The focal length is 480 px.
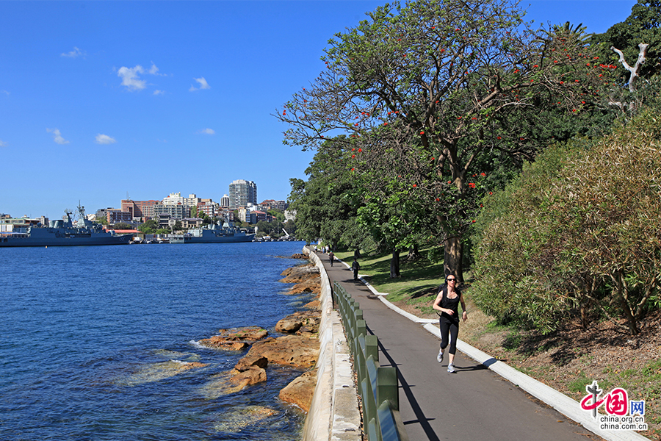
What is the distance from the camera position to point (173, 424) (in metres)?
12.0

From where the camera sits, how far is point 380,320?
53.9ft

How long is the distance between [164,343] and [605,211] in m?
19.0

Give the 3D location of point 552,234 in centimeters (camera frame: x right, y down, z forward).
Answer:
(375, 23, 812)

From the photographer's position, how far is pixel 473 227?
16500 mm

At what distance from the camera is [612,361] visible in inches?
324

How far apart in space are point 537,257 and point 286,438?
6527mm

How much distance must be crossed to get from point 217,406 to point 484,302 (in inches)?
301

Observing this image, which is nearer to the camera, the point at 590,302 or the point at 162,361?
the point at 590,302

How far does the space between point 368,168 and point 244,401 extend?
374 inches

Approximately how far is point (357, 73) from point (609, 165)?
10.5 meters

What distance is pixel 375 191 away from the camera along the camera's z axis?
1789 cm

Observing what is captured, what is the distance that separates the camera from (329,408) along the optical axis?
8039mm

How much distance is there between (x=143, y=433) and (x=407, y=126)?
43.2ft

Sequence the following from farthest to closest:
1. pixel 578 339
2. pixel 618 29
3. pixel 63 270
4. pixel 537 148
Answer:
pixel 63 270 → pixel 618 29 → pixel 537 148 → pixel 578 339

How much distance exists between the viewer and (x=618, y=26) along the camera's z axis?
114 feet

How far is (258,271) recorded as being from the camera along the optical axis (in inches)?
2442

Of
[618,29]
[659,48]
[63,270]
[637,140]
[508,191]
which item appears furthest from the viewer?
[63,270]

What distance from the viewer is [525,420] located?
6809 millimetres

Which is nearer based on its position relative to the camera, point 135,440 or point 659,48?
point 135,440

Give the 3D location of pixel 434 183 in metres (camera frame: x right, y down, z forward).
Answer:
(3.69, -1.32, 17.09)

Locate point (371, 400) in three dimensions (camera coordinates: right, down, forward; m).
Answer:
(0.47, 2.06, 5.52)

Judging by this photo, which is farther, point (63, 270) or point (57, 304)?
point (63, 270)
